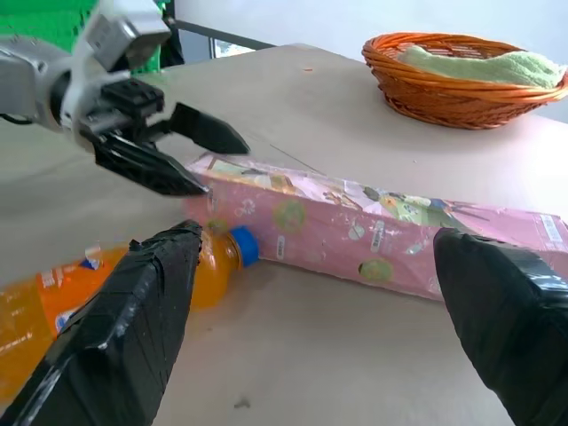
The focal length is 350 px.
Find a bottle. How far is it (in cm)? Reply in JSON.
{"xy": [38, 303], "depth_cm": 18.1}
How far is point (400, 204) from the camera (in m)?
0.234
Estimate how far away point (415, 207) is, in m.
0.232
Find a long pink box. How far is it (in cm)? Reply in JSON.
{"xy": [359, 232], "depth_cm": 22.9}
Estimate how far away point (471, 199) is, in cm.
33.9
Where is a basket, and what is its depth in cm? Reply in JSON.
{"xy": [427, 97], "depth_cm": 44.5}
